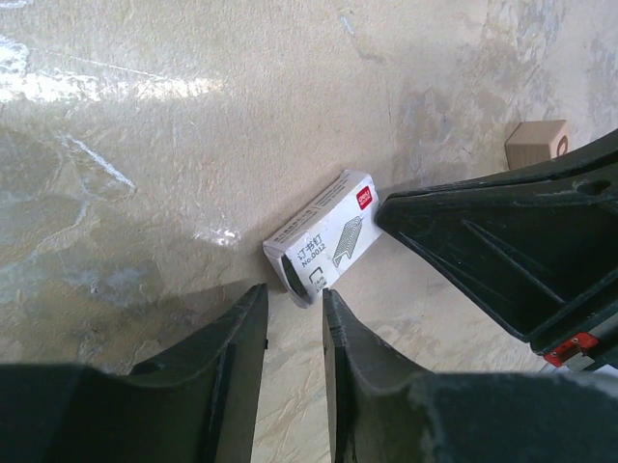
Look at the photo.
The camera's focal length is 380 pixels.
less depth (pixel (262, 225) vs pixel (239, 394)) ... pixel (239, 394)
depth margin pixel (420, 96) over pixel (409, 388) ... 16.4 cm
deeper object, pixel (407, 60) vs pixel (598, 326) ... pixel (407, 60)
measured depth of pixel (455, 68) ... 21.5 cm
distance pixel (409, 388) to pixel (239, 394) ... 6.4 cm
